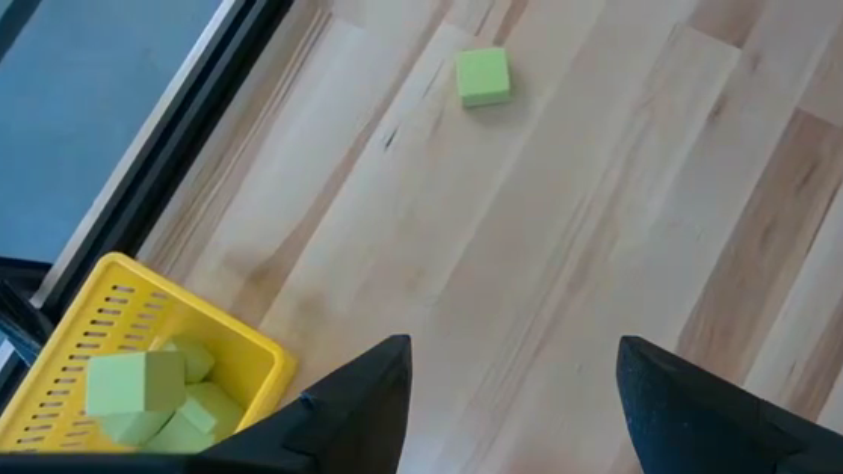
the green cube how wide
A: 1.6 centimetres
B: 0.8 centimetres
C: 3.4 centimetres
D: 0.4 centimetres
C
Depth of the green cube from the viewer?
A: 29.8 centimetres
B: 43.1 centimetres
A
